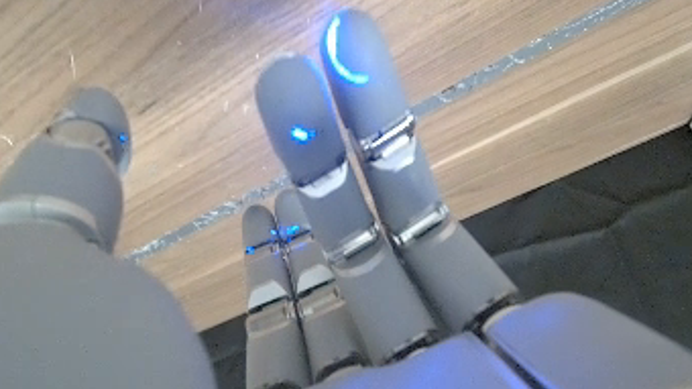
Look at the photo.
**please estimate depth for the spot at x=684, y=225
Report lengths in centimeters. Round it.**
50 cm.

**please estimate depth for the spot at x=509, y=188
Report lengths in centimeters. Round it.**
54 cm.

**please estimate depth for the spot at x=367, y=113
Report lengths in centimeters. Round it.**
11 cm.

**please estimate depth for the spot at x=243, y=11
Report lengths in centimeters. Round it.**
25 cm.

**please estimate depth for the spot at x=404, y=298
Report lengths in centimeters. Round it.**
11 cm.

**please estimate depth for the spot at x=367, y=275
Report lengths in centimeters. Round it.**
11 cm.

